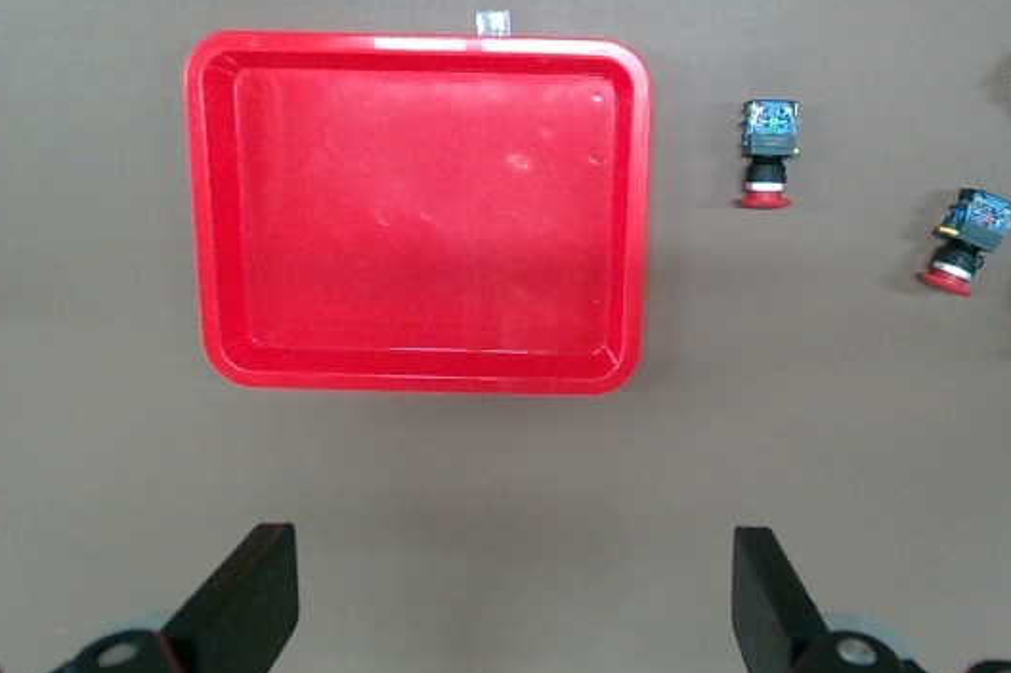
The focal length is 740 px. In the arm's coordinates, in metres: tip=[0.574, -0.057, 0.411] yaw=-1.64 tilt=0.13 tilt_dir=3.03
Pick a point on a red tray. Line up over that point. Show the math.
Red tray: pixel (419, 207)
Going straight down, the gripper lands at: (553, 223)
Error right in the image ≈ -0.102 m
Error up in the image ≈ 0.015 m
Image right, in the arm's axes = (cos(yaw), sin(yaw)) = (cos(-1.64), sin(-1.64)) = (-0.069, -0.998)
Image up, in the arm's axes = (-sin(yaw), cos(yaw)) = (0.998, -0.069)
Move = error right × image right + error up × image up = -0.102 × (-0.069, -0.998) + 0.015 × (0.998, -0.069) = (0.022, 0.101) m
Goal = tip + move = (0.574, -0.057) + (0.022, 0.101) = (0.596, 0.044) m
Distance to move = √(0.022² + 0.101²) = 0.103 m
Lined up already (within 0.02 m)? 0.103 ≥ 0.02, so no
